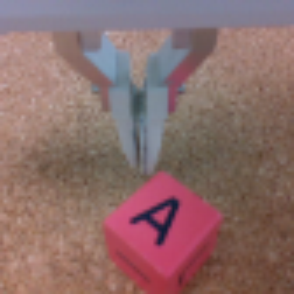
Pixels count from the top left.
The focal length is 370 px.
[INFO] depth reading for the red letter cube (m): 0.145
